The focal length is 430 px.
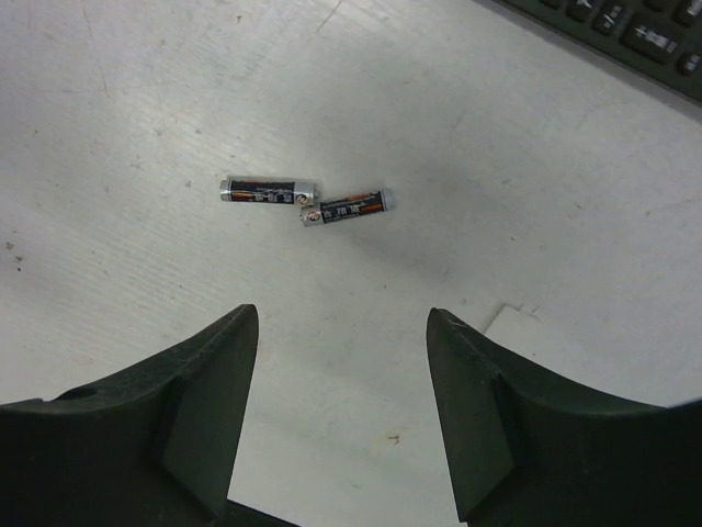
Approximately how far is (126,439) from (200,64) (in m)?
0.161

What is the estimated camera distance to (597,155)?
0.190m

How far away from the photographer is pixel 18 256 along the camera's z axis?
218 mm

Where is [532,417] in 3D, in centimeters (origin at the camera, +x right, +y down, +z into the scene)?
(2.8, 2.4, 6.6)

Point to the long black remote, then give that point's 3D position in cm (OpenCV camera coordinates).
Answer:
(614, 26), at (9.5, -8.4, 15.2)

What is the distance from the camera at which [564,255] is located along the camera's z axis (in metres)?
0.211

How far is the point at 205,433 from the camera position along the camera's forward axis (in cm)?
9.7

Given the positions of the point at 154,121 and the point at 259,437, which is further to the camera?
the point at 259,437

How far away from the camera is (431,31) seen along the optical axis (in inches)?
6.74

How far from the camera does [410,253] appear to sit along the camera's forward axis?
0.696 feet

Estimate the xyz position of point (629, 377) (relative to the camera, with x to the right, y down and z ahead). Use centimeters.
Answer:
(15.8, 6.5, 24.1)

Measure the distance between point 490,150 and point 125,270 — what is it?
0.614 feet

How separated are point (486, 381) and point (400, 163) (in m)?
0.127

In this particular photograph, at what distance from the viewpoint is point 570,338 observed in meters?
0.231

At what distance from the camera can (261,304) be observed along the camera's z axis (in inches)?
8.92

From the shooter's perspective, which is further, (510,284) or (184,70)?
(510,284)

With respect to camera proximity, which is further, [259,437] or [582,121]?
[259,437]

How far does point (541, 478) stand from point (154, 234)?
0.650ft
